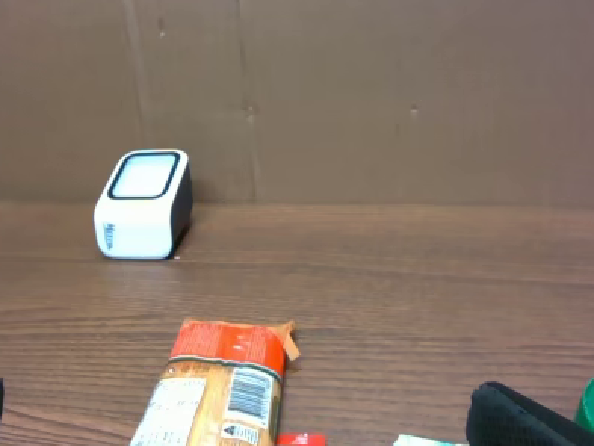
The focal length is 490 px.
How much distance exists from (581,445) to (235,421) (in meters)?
0.241

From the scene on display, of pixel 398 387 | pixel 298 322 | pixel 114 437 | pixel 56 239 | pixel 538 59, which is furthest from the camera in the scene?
pixel 56 239

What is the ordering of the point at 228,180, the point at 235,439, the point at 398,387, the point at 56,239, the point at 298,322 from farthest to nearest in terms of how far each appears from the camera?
the point at 228,180
the point at 56,239
the point at 298,322
the point at 398,387
the point at 235,439

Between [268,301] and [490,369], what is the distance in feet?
0.607

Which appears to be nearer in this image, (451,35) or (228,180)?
(451,35)

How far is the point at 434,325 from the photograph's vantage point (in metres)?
0.408

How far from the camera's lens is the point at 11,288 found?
1.582 ft

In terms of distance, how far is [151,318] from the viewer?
428 millimetres

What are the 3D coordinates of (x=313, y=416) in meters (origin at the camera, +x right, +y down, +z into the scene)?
(0.010, 0.127, 0.325)

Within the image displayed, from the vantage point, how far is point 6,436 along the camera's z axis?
310 mm

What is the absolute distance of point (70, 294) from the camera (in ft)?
1.539

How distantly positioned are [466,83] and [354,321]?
0.302 metres

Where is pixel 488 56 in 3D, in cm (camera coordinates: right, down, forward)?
(19.9, -17.4, 54.1)

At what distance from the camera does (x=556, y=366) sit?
0.363m

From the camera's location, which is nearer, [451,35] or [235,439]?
[235,439]

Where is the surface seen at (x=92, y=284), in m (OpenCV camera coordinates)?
(-0.210, 0.064, 0.482)

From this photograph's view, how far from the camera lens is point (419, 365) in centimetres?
36.7

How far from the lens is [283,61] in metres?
0.574

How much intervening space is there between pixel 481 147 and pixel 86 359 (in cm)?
47.0

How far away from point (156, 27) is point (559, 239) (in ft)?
1.652

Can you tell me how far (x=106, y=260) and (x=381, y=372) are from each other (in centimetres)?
32.6

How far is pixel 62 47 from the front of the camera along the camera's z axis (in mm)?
607

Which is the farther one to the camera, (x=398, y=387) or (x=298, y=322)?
(x=298, y=322)
